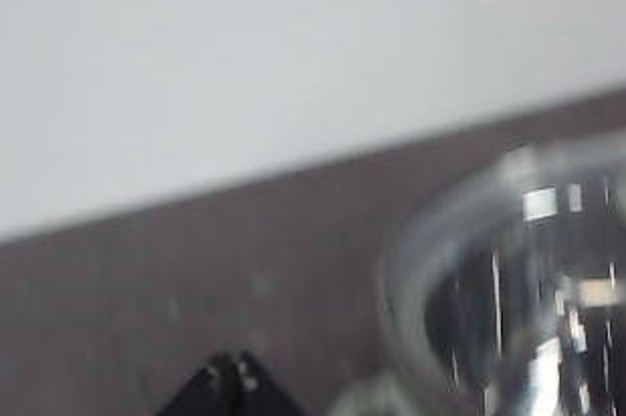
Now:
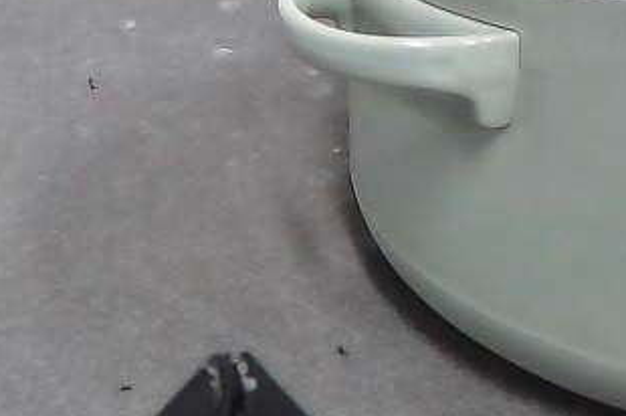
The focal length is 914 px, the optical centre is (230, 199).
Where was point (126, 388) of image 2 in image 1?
out of view
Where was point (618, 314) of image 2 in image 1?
out of view
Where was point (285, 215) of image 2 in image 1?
out of view
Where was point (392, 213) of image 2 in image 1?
out of view
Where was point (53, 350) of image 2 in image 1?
out of view
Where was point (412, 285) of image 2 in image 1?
out of view
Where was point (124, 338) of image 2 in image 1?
out of view
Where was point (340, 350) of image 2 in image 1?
out of view
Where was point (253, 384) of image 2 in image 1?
on the gripper
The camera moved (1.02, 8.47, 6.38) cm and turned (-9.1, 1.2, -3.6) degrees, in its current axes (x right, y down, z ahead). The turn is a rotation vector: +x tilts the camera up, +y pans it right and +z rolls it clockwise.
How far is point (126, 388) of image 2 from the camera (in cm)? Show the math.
Same point in image 1: out of view, so can't triangulate
Depth ~ 30.4 cm
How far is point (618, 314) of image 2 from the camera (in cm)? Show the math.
Same point in image 1: out of view, so can't triangulate
Depth ~ 23.5 cm
